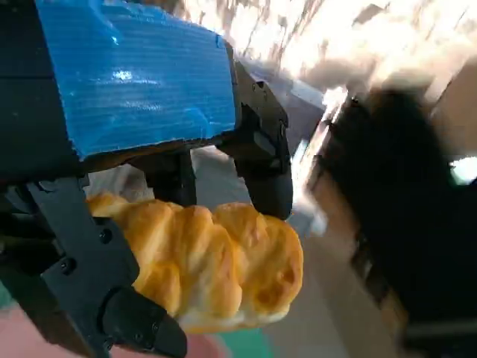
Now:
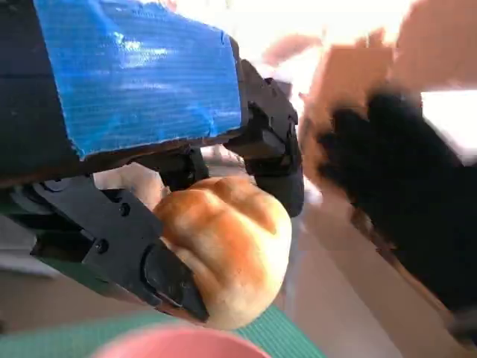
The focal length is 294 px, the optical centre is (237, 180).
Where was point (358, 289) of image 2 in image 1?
[340, 332]
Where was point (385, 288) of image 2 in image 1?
[369, 338]
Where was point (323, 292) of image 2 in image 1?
[304, 325]
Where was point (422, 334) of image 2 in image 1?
out of view
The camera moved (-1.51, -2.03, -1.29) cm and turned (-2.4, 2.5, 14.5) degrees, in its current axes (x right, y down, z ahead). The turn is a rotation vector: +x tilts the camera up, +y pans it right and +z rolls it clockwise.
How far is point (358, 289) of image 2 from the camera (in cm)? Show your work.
In image 1: (340, 332)
Lens distortion: small
Corrected for the turn = (340, 332) rotated by (2.4, -2.5, -14.5) degrees = (356, 287)
Disparity in x = 356 − 358 = -2 px, too small to triangulate
Depth by eye ≈ 197.7 cm
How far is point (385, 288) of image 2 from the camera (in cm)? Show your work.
In image 1: (369, 338)
Lens distortion: small
Corrected for the turn = (369, 338) rotated by (2.4, -2.5, -14.5) degrees = (384, 285)
Disparity in y = 285 − 288 = -3 px, too small to triangulate
Depth by eye ≈ 205.4 cm
